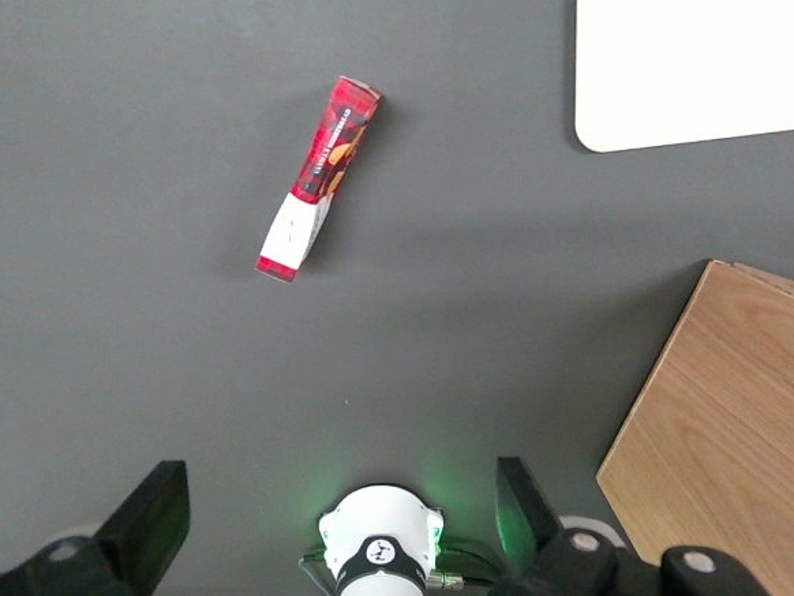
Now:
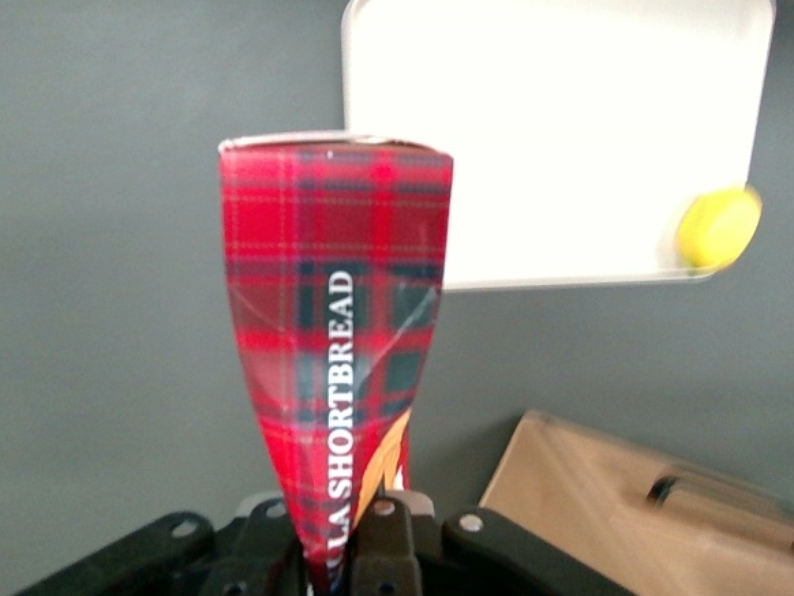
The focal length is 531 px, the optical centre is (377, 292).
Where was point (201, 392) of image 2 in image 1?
[442, 251]
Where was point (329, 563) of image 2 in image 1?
moved
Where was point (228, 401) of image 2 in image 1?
[464, 258]
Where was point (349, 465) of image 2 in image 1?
moved
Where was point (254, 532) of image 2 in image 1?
on the gripper
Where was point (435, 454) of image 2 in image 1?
[632, 298]
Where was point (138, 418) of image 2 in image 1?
[391, 276]
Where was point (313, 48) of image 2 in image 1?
out of view
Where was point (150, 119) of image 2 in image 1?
[410, 17]
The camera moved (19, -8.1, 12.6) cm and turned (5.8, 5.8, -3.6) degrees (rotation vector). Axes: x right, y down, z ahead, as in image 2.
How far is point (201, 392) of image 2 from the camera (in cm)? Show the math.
In image 1: (442, 251)
Lens distortion: small
Without the rotation = (442, 251) rotated by (-5.8, -5.8, 3.6) degrees = (389, 307)
Parallax in x = 389 − 201 = 188 px
Pixels from centre = 389 − 377 = 12 px
Depth = (focal length × move right − pixels from centre × move ahead) / parallax = (531 × 19 − 12 × 12.6) / 188 = (10089 − 151.2) / 188 = 9937.8 / 188 = 52.9 cm
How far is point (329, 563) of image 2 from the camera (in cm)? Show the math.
In image 1: it moved, so can't triangulate
Estimated depth ≈ 10.6 cm
